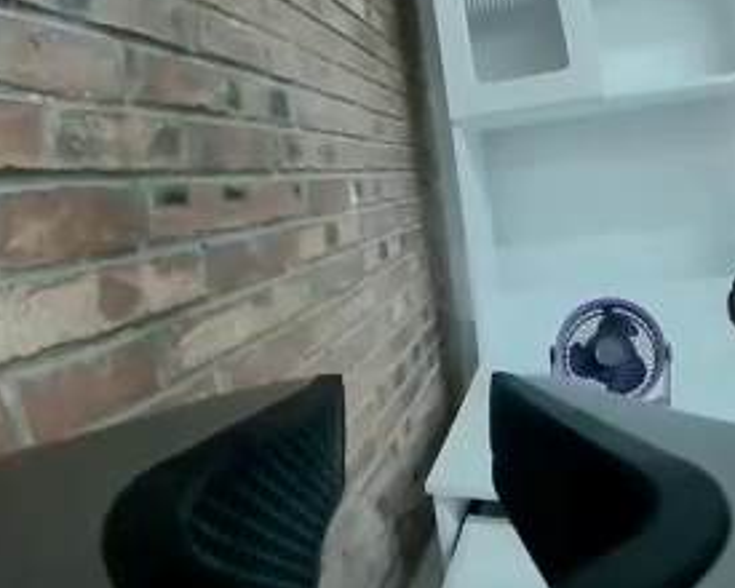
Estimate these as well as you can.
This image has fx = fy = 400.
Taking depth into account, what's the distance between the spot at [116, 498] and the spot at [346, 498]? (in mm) Approximately 589 mm
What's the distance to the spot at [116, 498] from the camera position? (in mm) Approximately 66 mm
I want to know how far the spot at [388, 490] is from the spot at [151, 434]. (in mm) Approximately 716 mm
